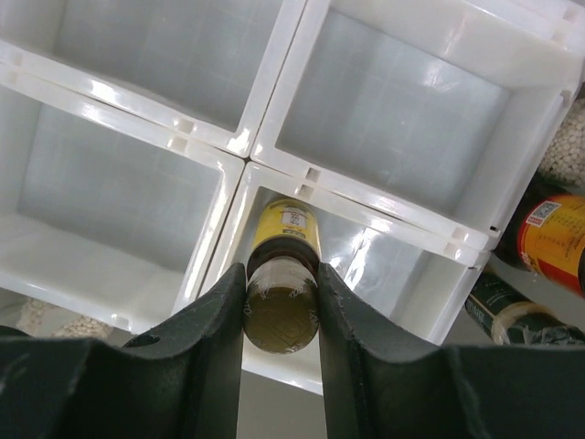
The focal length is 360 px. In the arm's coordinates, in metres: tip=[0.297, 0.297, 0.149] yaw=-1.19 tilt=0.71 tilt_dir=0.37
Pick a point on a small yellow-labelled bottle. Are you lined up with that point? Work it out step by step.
Small yellow-labelled bottle: pixel (283, 230)
Going straight down, the gripper lands at: (283, 271)
Error right in the picture ≈ 0.000 m
Error up in the picture ≈ 0.013 m
Picture right, in the arm's axes = (cos(yaw), sin(yaw)) = (cos(-1.19), sin(-1.19)) = (0.372, -0.928)
Picture up, in the arm's axes = (-sin(yaw), cos(yaw)) = (0.928, 0.372)
Move = error right × picture right + error up × picture up = 0.000 × (0.372, -0.928) + 0.013 × (0.928, 0.372) = (0.012, 0.005) m
Goal = tip + move = (0.297, 0.297) + (0.012, 0.005) = (0.309, 0.302) m
Length of the move = √(0.012² + 0.005²) = 0.013 m
Lined up (within 0.02 m)? 0.013 < 0.02, so yes
